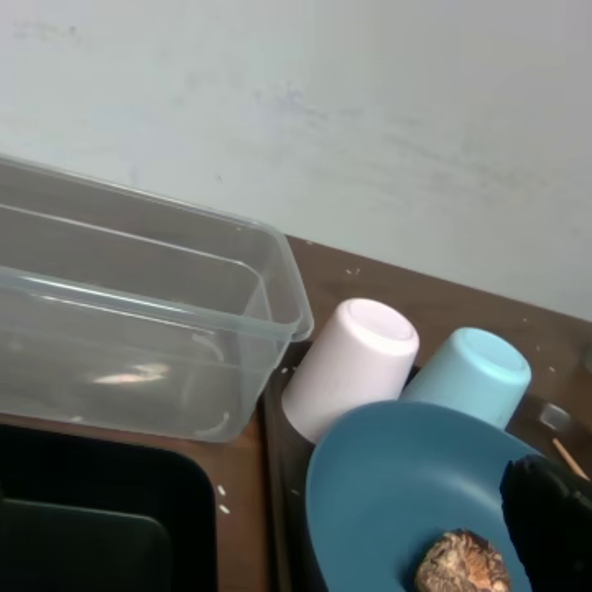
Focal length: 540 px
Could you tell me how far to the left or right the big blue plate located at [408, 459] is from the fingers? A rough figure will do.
4 inches right
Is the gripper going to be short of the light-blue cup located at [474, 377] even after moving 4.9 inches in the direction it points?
yes
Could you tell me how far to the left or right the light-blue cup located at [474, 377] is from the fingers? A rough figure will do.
6 inches right
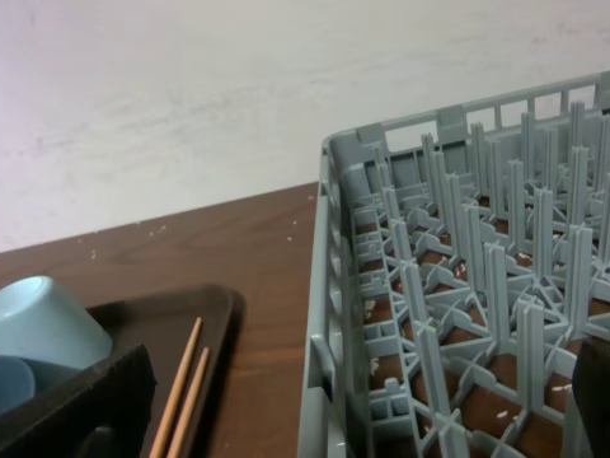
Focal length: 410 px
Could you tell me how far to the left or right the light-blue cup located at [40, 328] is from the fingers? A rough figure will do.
10 inches left
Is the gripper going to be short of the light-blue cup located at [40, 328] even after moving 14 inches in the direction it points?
no
